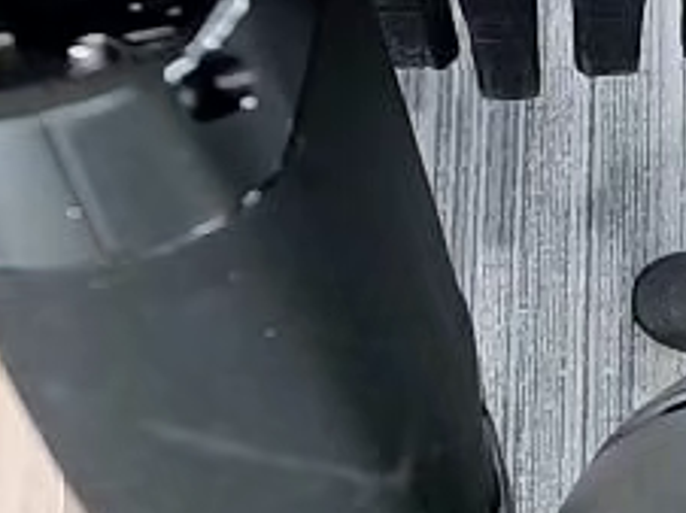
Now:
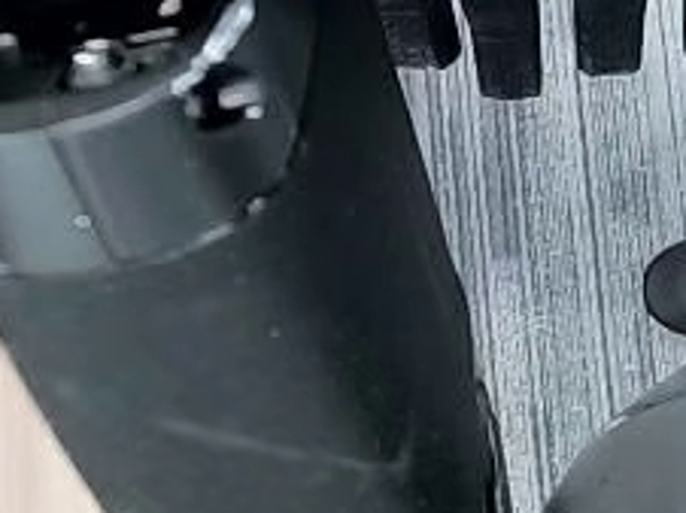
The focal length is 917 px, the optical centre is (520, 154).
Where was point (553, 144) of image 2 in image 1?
[553, 141]
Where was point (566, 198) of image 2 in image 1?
[565, 195]
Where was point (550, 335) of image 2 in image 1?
[533, 330]
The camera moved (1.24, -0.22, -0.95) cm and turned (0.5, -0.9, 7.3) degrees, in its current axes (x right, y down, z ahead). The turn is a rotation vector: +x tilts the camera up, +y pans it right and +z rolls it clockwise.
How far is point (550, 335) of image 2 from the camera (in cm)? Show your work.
In image 1: (533, 330)
Lens distortion: small
Without the rotation = (533, 330) rotated by (-0.5, 0.9, -7.3) degrees = (570, 334)
Shift in x = 570 - 550 = 20 px
Pixels from centre = 570 - 520 = 50 px
Depth = (focal length × move right - pixels from centre × move ahead) / shift = (917 × 1.24 - 50 × (-0.95)) / 20 = (1137.08 - (-47.5)) / 20 = 1184.58 / 20 = 59.2 cm
